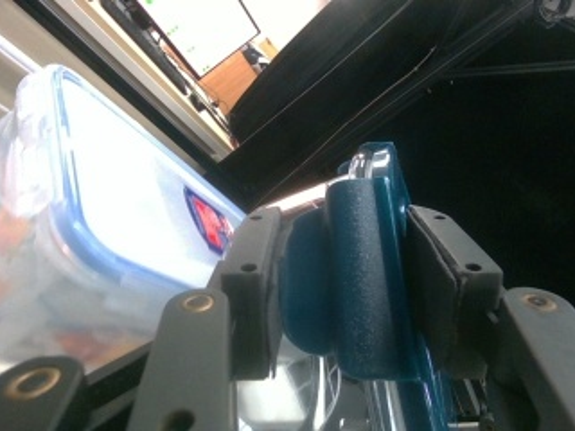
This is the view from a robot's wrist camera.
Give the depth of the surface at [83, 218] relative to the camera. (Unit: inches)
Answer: 5.0 inches.
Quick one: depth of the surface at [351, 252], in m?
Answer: 0.098 metres.
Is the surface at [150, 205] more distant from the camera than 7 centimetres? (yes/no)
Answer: Yes.
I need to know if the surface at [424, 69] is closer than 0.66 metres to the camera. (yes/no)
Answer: No.
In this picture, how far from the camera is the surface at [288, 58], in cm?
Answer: 203.1 centimetres.
